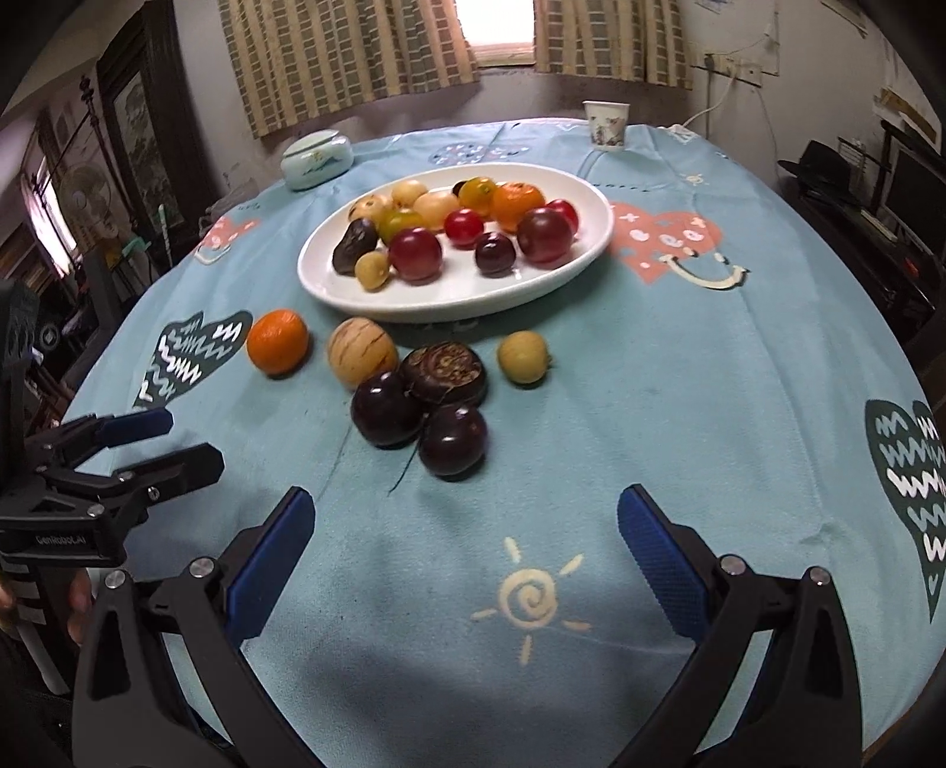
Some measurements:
Operator: Please identify which of the pale green lidded jar and the tan striped round fruit seen at <362, 352> is nearest the camera.
Robot: the tan striped round fruit
Operator: I want to know how far the small yellow fruit seen at <522, 357> is from the brown wrinkled fruit seen at <444, 367>. (Unit: centimetres) Round it.
Robot: about 4 cm
Operator: teleop here, will the small yellow fruit seen at <522, 357> fit between the pads at 6.2 cm open? Write 1 for yes and 0 for no.
Robot: 1
Operator: Along the viewing direction, how far away is the paper cup (centimetres)? Round it.
Robot: about 42 cm
